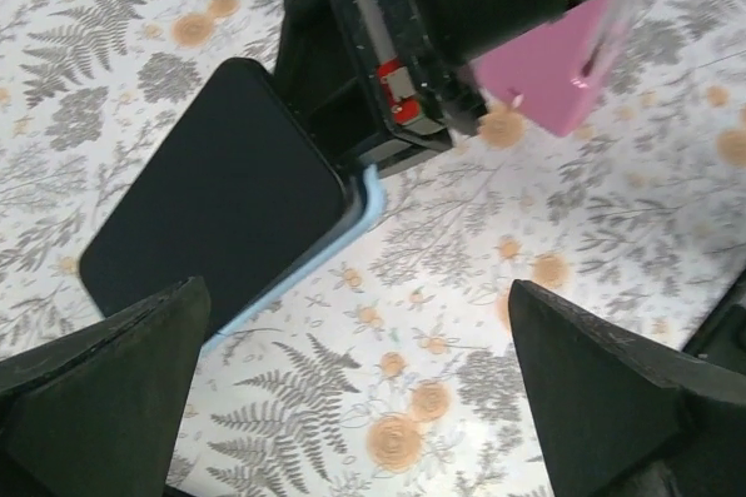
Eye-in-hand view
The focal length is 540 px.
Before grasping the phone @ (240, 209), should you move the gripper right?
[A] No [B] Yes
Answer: [A]
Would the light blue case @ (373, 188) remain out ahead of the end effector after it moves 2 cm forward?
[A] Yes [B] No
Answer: [A]
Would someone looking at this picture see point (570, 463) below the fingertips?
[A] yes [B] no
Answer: [A]
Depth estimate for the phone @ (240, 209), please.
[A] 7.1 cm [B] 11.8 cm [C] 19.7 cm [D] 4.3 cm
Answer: [C]
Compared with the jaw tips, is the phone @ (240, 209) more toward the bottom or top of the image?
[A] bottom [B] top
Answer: [B]
